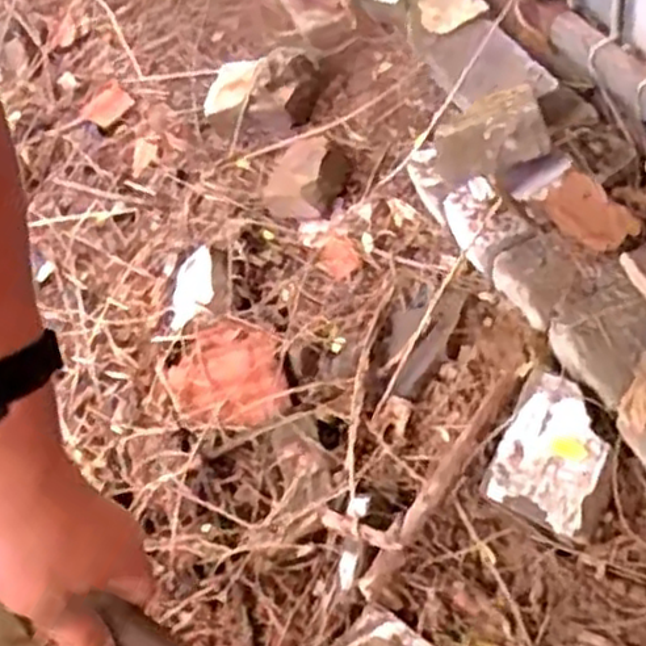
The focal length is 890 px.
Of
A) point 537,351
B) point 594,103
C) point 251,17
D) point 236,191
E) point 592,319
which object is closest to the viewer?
point 592,319

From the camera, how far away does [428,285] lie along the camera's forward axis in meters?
1.152

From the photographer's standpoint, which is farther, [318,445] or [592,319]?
[318,445]

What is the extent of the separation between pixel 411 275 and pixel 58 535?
31.36 inches

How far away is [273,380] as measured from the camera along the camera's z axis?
1.157 meters

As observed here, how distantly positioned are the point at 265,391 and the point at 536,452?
1.237ft

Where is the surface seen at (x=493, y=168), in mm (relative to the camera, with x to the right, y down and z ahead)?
(183, -166, 937)

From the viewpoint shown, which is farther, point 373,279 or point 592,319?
point 373,279

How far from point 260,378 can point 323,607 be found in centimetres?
28.9

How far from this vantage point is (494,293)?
1099mm

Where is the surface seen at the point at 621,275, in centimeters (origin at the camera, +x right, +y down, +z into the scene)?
(33.8, -5.4, 99.0)

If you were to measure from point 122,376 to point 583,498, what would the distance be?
69.5cm

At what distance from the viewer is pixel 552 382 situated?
0.955 metres

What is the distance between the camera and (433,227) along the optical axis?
1216 millimetres

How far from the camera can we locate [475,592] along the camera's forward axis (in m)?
0.941

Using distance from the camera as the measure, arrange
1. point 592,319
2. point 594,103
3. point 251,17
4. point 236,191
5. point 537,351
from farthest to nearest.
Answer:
point 251,17, point 236,191, point 594,103, point 537,351, point 592,319

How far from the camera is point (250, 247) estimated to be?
1.325m

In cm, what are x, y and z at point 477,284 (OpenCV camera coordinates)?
(19.6, -4.9, 111.9)

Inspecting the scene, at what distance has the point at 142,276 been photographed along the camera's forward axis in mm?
1391

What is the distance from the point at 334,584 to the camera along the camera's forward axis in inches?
41.01

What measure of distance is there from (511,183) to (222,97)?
25.85 inches

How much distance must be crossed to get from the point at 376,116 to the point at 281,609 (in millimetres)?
728

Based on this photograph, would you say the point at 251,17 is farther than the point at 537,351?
Yes
